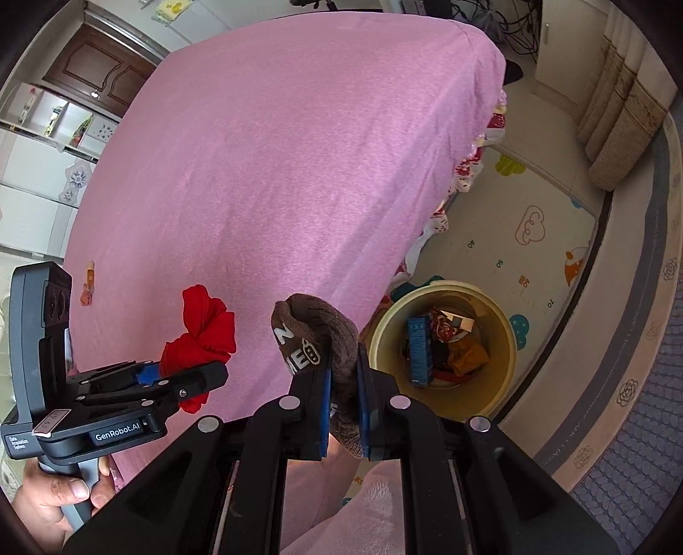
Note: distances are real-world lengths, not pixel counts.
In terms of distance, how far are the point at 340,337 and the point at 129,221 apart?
2.389 feet

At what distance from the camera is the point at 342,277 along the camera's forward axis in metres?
0.339

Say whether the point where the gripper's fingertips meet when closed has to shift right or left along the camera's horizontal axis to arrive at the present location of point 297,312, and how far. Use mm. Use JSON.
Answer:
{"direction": "left", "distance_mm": 22}

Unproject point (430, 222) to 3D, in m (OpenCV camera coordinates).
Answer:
(0.198, -0.141, 0.541)

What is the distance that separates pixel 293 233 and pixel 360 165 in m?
0.111

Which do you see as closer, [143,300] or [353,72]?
[353,72]

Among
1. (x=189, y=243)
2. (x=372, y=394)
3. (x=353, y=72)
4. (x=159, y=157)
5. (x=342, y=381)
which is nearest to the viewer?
(x=372, y=394)

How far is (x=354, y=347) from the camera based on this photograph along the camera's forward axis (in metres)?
0.116

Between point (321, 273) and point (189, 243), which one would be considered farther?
point (189, 243)

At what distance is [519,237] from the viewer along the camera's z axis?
634 mm

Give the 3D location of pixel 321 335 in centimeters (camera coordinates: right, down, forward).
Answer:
(-0.9, 2.2, 11.9)

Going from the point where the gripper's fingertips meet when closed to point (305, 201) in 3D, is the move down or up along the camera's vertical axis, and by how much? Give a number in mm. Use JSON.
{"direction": "up", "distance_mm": 135}

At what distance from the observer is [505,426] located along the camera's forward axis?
514mm

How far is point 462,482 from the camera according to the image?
0.168 ft

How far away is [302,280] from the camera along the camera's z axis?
303 mm

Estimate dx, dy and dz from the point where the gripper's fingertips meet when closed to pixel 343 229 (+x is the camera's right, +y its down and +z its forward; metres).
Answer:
(0.003, -0.101, 0.163)

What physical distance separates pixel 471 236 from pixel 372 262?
46.9cm

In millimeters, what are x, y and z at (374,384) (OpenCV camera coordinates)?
(13, 36, 91)

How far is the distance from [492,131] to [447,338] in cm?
56.9

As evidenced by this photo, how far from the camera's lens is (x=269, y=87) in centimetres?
35.2

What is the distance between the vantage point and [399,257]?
407 millimetres

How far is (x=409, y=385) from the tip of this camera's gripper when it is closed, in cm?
56.3

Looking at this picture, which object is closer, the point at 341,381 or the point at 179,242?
the point at 341,381

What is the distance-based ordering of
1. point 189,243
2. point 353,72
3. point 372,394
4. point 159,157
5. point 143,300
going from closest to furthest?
1. point 372,394
2. point 353,72
3. point 189,243
4. point 143,300
5. point 159,157

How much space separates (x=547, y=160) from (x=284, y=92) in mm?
850

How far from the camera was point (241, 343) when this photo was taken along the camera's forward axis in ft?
1.030

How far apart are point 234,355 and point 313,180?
0.241m
